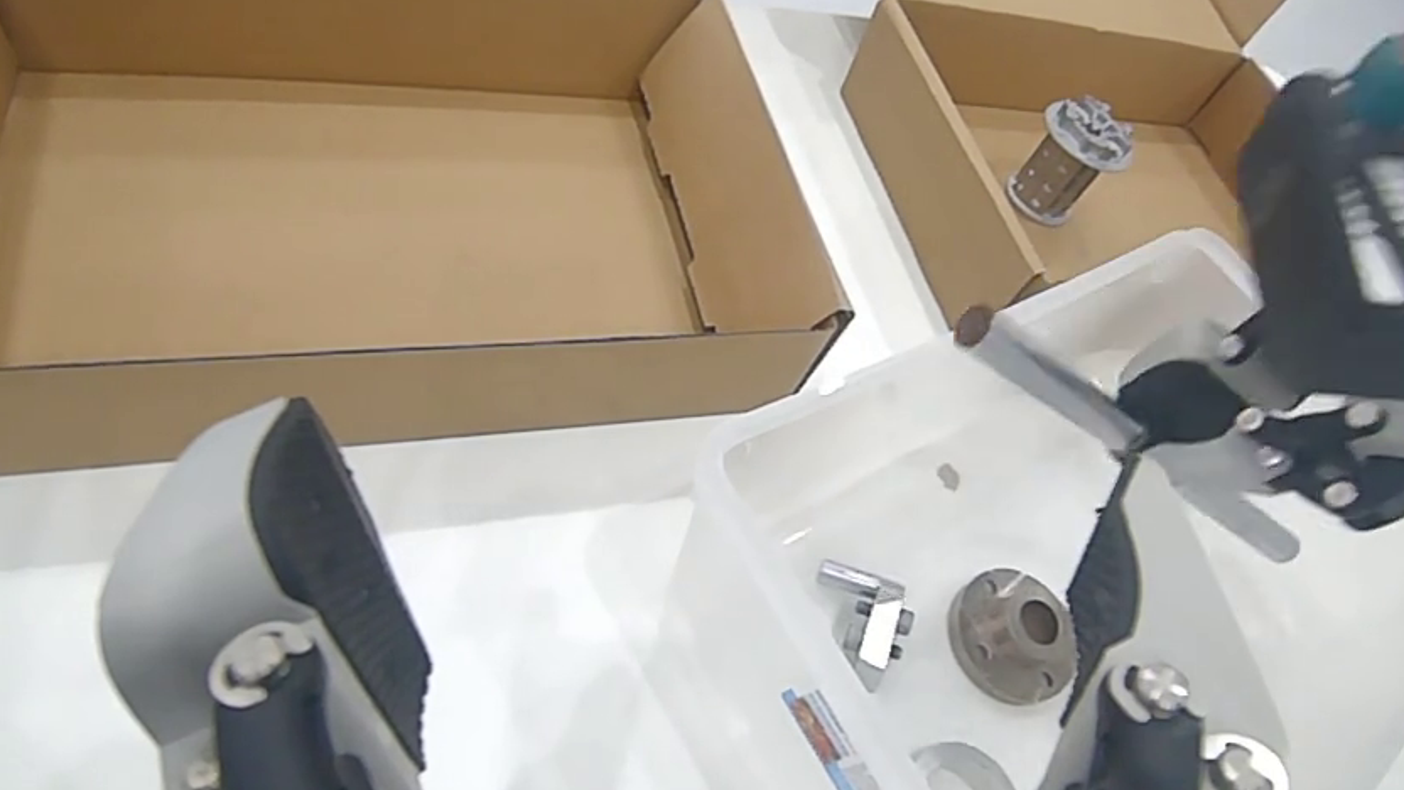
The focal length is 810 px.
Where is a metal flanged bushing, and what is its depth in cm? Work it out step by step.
Pixel: (1008, 623)
Opposite edges: (995, 570), (1029, 704)
Size in pixels = sqrt((1029 - 995)^2 + (704 - 570)^2) = 138 px
True size: about 5.4 cm
Distance = focal length * true size / size in pixels = 810 * 5.4 / 138 = 31.7 cm
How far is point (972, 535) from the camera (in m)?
0.372
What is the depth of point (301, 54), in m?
0.383
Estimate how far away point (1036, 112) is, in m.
0.560
